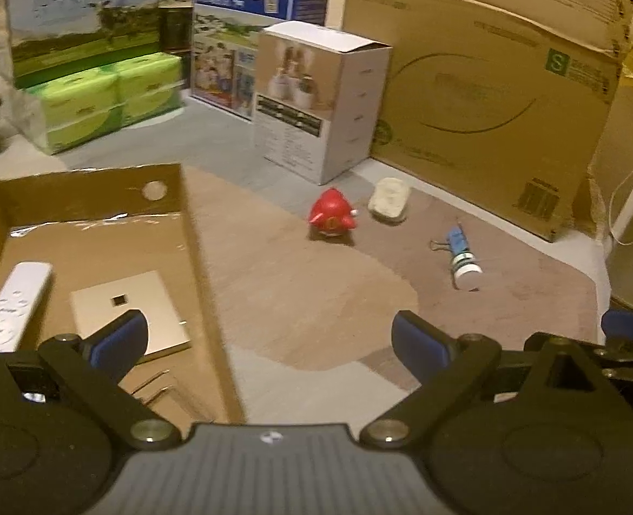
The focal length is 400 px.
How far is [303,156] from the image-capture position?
51.7 centimetres

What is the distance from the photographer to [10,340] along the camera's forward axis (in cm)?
23.1

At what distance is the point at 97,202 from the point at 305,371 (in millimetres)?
277

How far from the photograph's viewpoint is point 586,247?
0.526 m

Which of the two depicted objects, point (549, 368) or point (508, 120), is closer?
point (549, 368)

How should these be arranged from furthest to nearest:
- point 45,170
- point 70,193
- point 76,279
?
point 45,170 → point 70,193 → point 76,279

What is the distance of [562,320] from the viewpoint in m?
0.404

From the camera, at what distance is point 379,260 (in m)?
0.435

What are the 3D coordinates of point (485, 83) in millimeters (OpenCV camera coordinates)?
(224, -217, 455)

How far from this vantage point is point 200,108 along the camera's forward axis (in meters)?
0.656

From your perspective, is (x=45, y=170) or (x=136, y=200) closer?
(x=136, y=200)

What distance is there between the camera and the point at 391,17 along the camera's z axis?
1.561 ft

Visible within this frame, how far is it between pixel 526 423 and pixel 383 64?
529 mm

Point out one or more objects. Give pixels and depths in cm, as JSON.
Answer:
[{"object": "tray", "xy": [195, 253], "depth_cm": 35.0}]

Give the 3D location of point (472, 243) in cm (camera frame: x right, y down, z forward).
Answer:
(19.8, -1.4, 48.8)

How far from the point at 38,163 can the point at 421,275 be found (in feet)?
1.721

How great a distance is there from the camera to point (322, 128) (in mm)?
477

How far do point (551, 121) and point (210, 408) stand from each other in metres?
0.494
